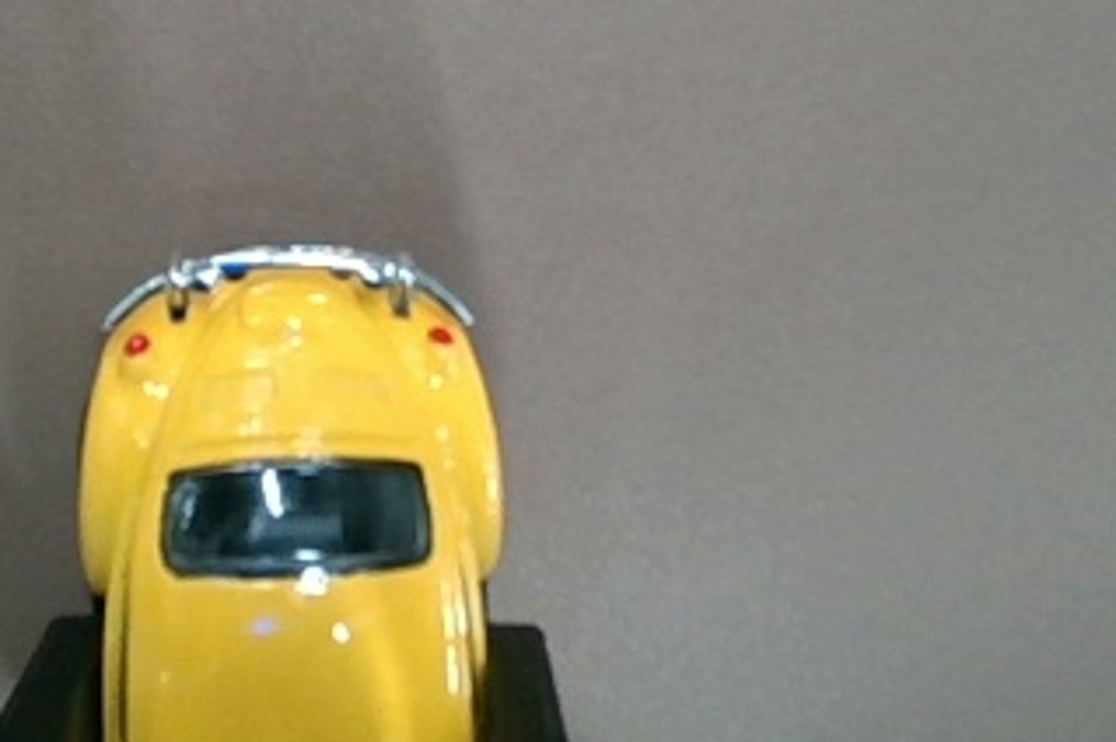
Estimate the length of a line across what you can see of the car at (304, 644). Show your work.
Real size ≈ 3.8 cm
Opposite edges: (106, 644), (484, 644)
Apparent size = 484 - 106 = 378 px
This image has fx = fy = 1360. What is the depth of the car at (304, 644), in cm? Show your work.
Depth = focal length × real size / apparent size = 1360 × 3.8 / 378 = 13.7 cm
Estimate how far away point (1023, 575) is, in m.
0.180
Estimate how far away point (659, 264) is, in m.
0.168
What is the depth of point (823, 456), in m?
0.174
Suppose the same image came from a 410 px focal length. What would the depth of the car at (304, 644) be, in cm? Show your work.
Depth = focal length × real size / apparent size = 410 × 3.8 / 378 = 4.1 cm
